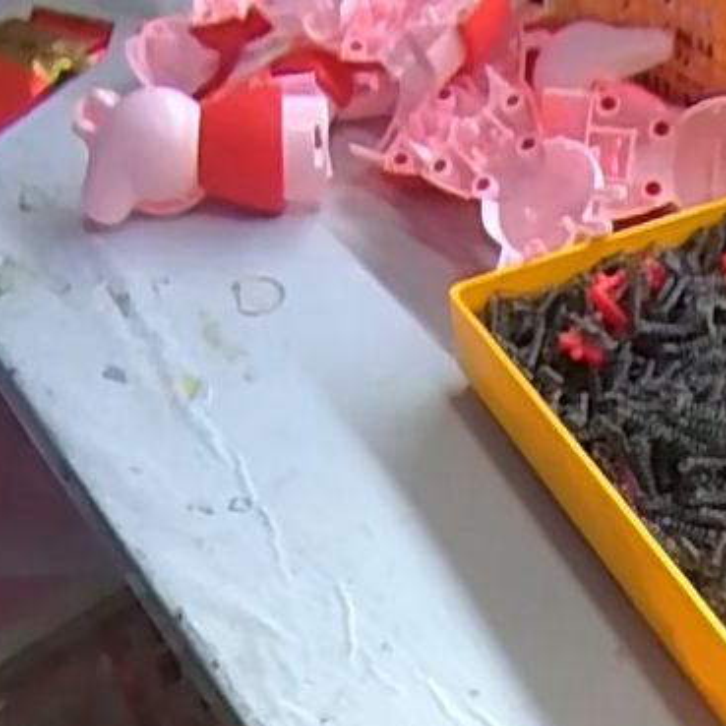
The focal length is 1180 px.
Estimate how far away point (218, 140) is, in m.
0.488
